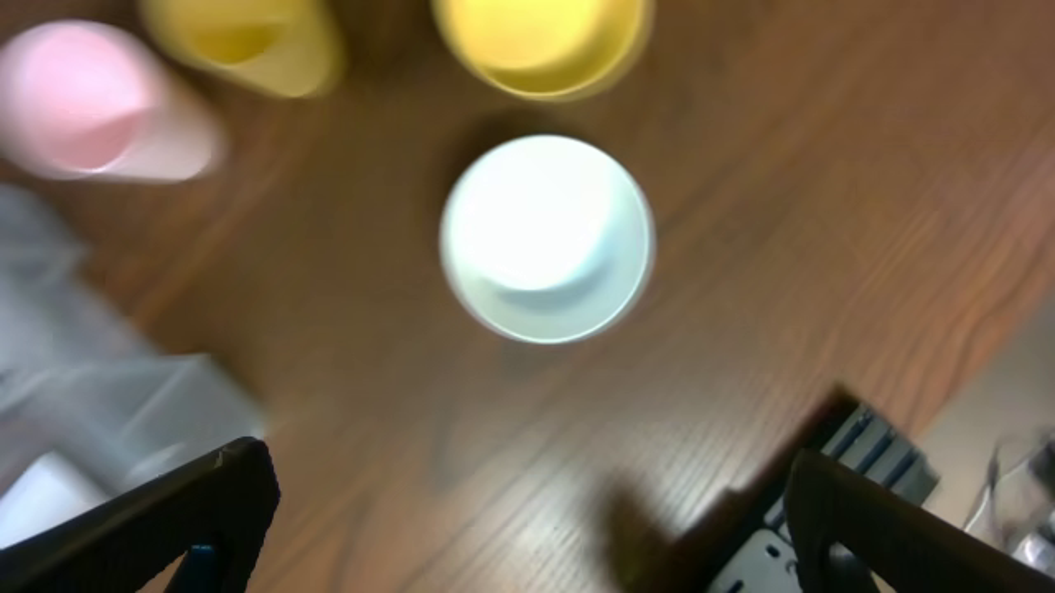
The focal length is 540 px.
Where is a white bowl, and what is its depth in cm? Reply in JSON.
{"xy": [548, 236], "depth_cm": 35.1}
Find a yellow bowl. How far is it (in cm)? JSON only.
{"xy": [548, 48], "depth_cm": 34.7}
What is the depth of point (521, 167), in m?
0.324
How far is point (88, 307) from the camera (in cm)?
35.1
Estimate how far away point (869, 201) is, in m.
0.356
